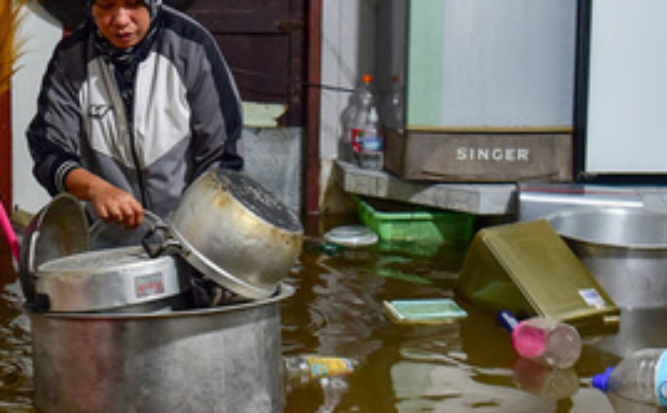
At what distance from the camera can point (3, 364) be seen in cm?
446

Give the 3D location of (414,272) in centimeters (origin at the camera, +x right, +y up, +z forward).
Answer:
(31, -25, 582)

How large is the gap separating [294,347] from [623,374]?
1022mm

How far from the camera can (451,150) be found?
6.23 meters

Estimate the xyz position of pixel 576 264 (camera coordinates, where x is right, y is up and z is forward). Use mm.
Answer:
(822, -197, 5156)

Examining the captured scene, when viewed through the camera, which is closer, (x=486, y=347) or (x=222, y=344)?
(x=222, y=344)

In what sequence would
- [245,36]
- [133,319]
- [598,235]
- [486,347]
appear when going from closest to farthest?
1. [133,319]
2. [486,347]
3. [598,235]
4. [245,36]

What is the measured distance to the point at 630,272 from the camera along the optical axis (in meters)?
5.23

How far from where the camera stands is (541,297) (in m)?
4.96

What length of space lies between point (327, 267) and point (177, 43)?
6.38ft

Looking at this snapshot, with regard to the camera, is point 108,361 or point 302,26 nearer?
point 108,361

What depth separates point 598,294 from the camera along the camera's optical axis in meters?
5.08

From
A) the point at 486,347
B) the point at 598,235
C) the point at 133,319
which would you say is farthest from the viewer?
the point at 598,235

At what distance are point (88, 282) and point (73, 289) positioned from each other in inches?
2.1

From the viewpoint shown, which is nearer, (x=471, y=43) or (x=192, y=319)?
(x=192, y=319)

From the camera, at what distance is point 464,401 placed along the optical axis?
4.18 meters

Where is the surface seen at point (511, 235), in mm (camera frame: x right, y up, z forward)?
(605, -96, 5166)

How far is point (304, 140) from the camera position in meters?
6.98

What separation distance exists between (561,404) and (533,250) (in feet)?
3.39

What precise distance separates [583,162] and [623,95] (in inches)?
12.6

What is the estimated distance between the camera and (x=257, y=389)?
384 centimetres

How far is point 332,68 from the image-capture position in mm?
6912

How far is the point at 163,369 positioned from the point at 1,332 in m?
1.32
